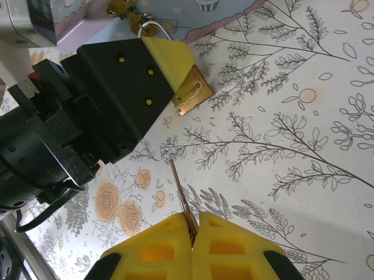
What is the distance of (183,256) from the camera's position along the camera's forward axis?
0.062 m

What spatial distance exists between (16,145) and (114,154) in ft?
0.178

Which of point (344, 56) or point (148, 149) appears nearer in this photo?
point (344, 56)

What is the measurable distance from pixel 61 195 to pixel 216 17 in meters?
0.171

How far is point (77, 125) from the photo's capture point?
0.114 m

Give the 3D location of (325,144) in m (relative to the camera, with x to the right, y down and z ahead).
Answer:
(0.075, 0.002, 0.124)

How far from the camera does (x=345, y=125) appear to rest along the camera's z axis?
0.393 ft

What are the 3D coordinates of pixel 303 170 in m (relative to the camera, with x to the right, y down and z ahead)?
(0.065, 0.017, 0.128)

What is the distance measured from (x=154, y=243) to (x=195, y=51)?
6.43 inches

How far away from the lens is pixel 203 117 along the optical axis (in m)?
0.176

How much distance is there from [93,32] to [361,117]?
0.614ft

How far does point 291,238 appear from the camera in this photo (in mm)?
126

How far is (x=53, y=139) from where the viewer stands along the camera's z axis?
11.1 centimetres

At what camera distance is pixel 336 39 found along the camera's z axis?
0.129m

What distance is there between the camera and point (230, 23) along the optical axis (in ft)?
0.577

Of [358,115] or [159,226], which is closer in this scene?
[159,226]

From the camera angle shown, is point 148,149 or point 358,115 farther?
point 148,149
